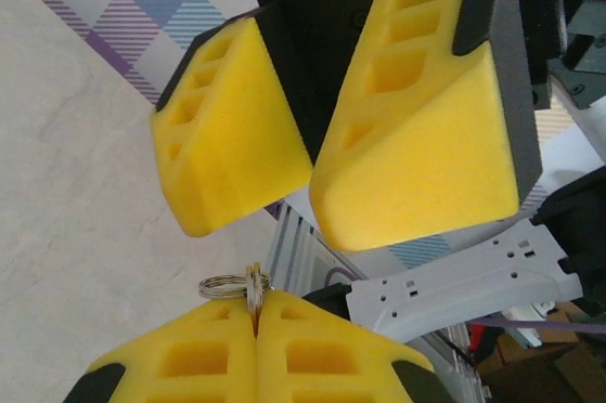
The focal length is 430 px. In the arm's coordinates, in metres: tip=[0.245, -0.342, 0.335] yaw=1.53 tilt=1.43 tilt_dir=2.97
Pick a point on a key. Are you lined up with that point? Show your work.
Key: at (257, 288)
Spot straight below the gripper: (256, 316)
Offset right in the image ≈ -0.008 m
Offset up in the image ≈ -0.001 m
Image right, in the arm's axes = (cos(yaw), sin(yaw)) = (cos(1.53), sin(1.53)) = (0.041, 0.999)
Image up, in the arm's axes = (-sin(yaw), cos(yaw)) = (-0.999, 0.041)
Move = offset right × image right + offset up × image up = -0.008 × (0.041, 0.999) + (-0.001) × (-0.999, 0.041) = (0.001, -0.008) m
New position = tip + move = (0.245, -0.342) + (0.001, -0.008) = (0.246, -0.350) m
Length of the move = √(0.001² + (-0.008)²) = 0.008 m
Lined up (within 0.02 m)? 0.008 < 0.02, so yes
